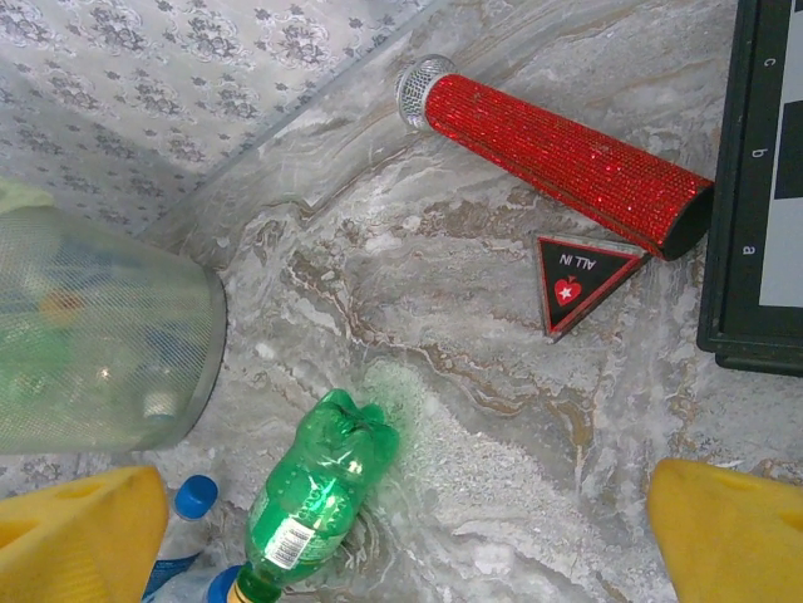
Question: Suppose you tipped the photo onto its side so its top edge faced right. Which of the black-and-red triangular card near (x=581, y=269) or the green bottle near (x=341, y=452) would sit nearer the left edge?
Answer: the green bottle

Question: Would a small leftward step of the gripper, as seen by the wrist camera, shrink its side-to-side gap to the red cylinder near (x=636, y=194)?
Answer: no

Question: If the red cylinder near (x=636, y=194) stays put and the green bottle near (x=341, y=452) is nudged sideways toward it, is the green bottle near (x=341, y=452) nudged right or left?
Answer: right

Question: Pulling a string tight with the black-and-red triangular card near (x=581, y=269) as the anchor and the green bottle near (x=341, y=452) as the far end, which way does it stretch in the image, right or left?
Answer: left

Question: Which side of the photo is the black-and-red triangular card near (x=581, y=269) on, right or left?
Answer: right

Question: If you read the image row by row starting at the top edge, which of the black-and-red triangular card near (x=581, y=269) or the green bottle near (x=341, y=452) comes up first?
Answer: the black-and-red triangular card

